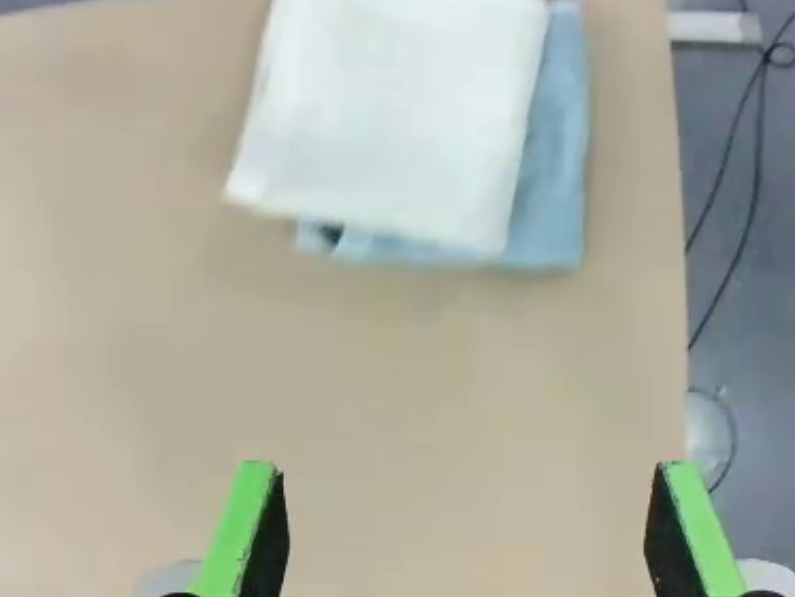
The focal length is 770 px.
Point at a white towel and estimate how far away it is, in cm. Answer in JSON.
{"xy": [395, 69], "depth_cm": 46.2}
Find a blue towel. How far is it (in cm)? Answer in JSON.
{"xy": [542, 231], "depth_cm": 47.8}
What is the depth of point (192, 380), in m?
0.498
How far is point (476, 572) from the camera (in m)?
0.506
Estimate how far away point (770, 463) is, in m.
1.416
